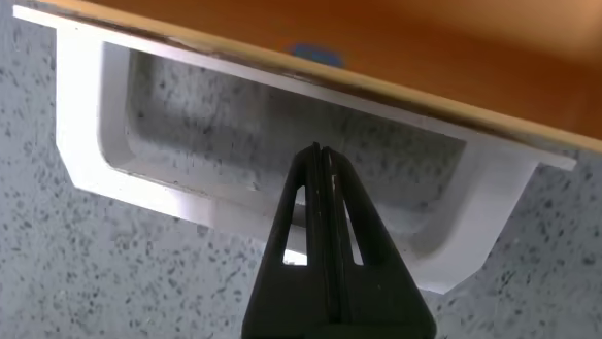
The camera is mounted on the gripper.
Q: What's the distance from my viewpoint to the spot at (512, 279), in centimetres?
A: 15.1cm.
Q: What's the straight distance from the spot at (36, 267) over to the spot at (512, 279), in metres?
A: 0.235m.
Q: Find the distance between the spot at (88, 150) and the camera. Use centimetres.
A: 11.8cm.
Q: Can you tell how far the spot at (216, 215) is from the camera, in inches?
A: 4.9in.
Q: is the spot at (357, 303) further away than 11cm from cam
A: No.
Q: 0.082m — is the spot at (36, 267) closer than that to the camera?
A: No.
